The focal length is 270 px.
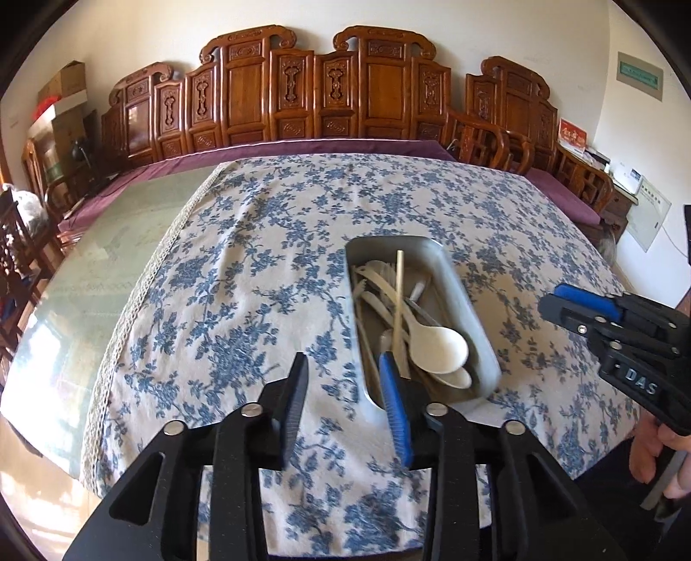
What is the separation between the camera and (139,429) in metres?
0.186

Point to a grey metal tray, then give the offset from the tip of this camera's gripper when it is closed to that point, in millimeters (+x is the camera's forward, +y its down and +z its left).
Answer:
(462,310), offset (129, -17, -123)

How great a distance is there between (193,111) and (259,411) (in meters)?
1.555

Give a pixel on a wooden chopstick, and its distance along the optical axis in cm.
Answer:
(398, 297), 27.3 cm

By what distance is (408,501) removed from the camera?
0.167 metres

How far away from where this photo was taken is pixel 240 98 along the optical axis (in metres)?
0.989

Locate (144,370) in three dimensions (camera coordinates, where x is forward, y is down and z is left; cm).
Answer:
(23.3, 8.8, 23.2)

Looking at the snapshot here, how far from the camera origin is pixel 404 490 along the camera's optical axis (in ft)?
0.571

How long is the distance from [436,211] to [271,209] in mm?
306

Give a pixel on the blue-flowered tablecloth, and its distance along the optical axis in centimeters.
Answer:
(268, 241), 38.5 centimeters

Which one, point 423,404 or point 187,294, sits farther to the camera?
point 187,294

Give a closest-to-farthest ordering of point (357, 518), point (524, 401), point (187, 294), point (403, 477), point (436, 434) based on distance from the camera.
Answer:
point (436, 434), point (357, 518), point (403, 477), point (524, 401), point (187, 294)

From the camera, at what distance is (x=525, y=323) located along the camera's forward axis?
0.293m

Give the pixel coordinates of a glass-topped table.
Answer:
[99, 259]

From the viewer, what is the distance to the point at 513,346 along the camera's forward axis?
0.271 meters

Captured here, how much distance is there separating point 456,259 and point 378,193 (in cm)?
21.9

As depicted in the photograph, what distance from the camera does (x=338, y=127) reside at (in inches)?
44.19

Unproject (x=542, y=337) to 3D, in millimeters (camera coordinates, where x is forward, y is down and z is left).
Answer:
(278, 58, -261)

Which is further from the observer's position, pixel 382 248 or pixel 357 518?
pixel 382 248

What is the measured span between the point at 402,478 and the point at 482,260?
331 millimetres

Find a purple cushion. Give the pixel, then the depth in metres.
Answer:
(346, 146), 1.034 metres

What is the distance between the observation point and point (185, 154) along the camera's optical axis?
1116 mm
